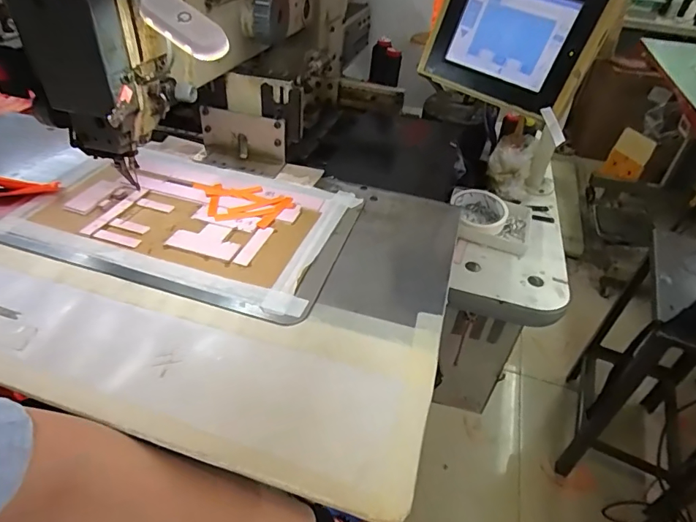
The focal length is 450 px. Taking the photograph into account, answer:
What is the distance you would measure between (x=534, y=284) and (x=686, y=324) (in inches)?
14.67

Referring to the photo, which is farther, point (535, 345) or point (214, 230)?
point (535, 345)

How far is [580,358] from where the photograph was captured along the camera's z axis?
4.427 feet

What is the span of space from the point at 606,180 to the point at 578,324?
1046 mm

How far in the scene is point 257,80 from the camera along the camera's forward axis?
57.7 cm

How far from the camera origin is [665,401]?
4.166ft

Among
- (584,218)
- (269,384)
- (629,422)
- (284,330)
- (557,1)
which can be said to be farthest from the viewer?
(584,218)

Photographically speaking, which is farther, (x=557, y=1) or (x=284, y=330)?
(x=557, y=1)

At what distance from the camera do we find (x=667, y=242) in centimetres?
104.8

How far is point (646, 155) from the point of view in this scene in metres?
2.195

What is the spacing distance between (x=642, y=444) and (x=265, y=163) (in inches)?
51.85

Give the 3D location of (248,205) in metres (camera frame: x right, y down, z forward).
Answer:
(-0.123, -0.069, 0.545)

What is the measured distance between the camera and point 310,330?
40.8cm

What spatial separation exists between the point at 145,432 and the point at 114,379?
0.186ft

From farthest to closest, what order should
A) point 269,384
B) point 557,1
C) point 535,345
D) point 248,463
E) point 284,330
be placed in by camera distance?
point 535,345
point 557,1
point 284,330
point 269,384
point 248,463

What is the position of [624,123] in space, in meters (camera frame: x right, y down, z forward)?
(1.482, -0.738, 2.479)

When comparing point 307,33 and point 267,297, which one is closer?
point 267,297

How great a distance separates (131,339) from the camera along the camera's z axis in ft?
1.249

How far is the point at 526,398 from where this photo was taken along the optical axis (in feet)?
4.597

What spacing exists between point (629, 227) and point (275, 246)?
1.859 meters

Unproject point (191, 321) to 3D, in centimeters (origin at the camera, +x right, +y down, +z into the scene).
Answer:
(-14.4, 5.5, 40.0)

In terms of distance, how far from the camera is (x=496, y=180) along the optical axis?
822 millimetres

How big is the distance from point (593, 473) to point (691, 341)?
0.527m
